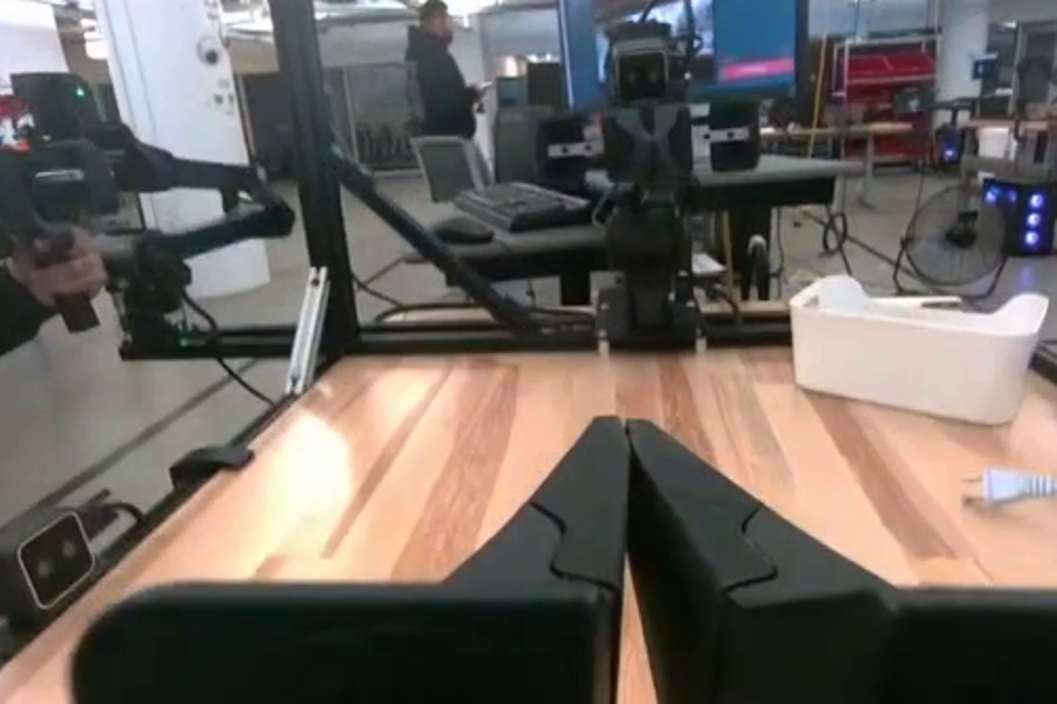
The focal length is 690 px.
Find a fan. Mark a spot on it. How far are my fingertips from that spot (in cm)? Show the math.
Where the fingertips would meet: at (625, 446), depth ≈ 10.9 cm
Fan: at (959, 228), depth ≈ 387.0 cm
Forward = object depth − fingertip depth = 387.0 − 10.9 = 376.1 cm
Right of the fingertips ≈ 226.3 cm
Down from the fingertips ≈ -59.6 cm
Total distance = √(forward² + right² + down²) = √(376.1² + 226.3² + (-59.6)²) = 443.0 cm
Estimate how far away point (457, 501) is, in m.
0.494
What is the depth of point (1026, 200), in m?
4.219
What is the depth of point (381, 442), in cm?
58.9
